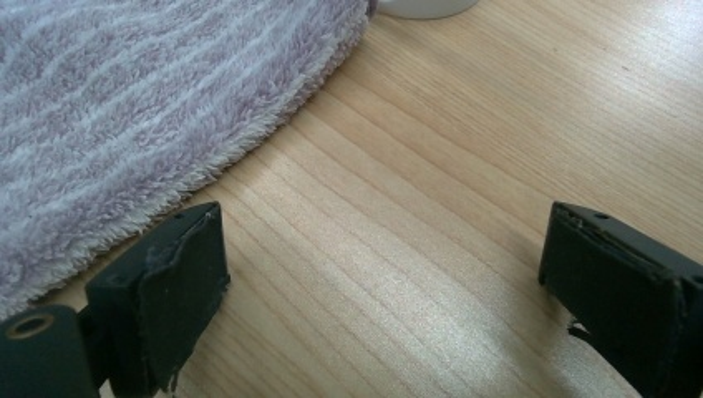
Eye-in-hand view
- the towel at (125, 106) distance from viewpoint: 114mm
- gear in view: nope
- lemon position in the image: lemon not visible
